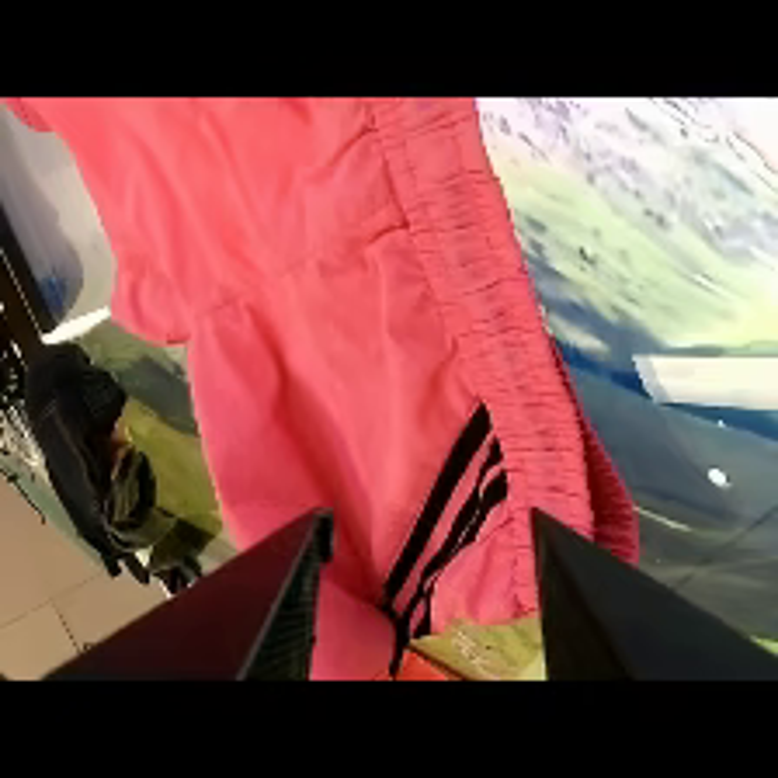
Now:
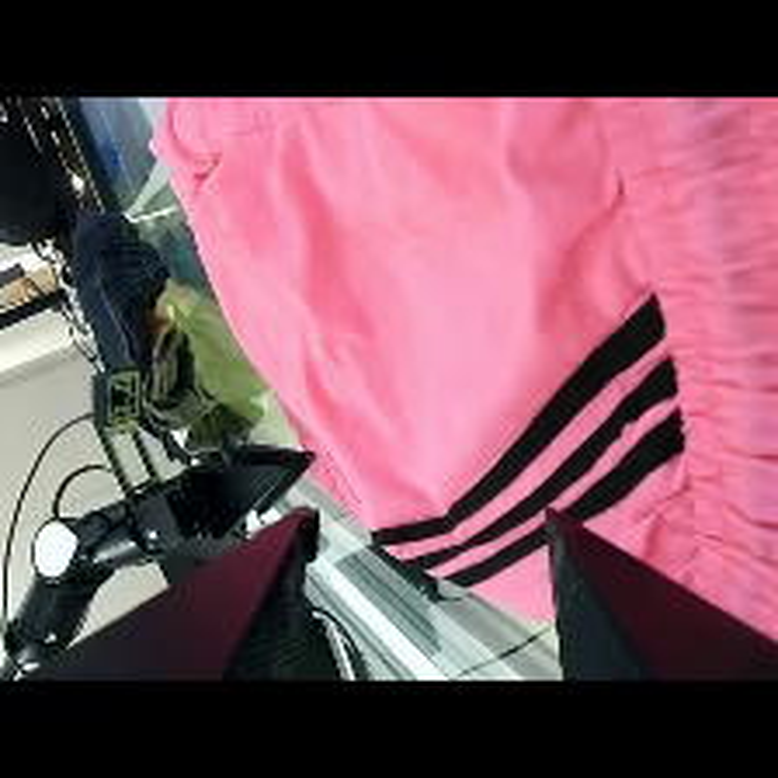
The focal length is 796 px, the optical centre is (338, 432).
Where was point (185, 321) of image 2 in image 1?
[142, 442]
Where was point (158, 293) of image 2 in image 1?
[116, 417]
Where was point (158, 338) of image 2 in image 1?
[116, 461]
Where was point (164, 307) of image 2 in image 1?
[122, 430]
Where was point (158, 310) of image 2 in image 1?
[116, 434]
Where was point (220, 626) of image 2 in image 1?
on the gripper
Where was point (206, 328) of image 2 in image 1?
[162, 449]
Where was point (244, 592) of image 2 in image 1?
on the gripper
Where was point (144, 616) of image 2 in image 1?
on the gripper
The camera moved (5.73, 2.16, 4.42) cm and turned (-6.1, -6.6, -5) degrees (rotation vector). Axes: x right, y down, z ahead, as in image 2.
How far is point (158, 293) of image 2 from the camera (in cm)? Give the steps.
In image 1: (116, 417)
Lens distortion: small
Without the rotation = (116, 417) rotated by (6.1, 6.6, 5) degrees = (216, 318)
Disparity in x = 216 - 158 = 58 px
Pixels from centre = 216 - 338 = -122 px
Depth = (focal length * move right - pixels from centre * move ahead) / disparity = (796 * 5.73 - (-122) * 4.42) / 58 = (4561.08 - (-539.24)) / 58 = 5100.32 / 58 = 87.9 cm
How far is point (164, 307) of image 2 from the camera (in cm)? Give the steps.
In image 1: (122, 430)
Lens distortion: small
Without the rotation = (122, 430) rotated by (6.1, 6.6, 5) degrees = (221, 331)
Disparity in x = 221 - 164 = 57 px
Pixels from centre = 221 - 338 = -117 px
Depth = (focal length * move right - pixels from centre * move ahead) / disparity = (796 * 5.73 - (-117) * 4.42) / 57 = (4561.08 - (-517.14)) / 57 = 5078.22 / 57 = 89.1 cm
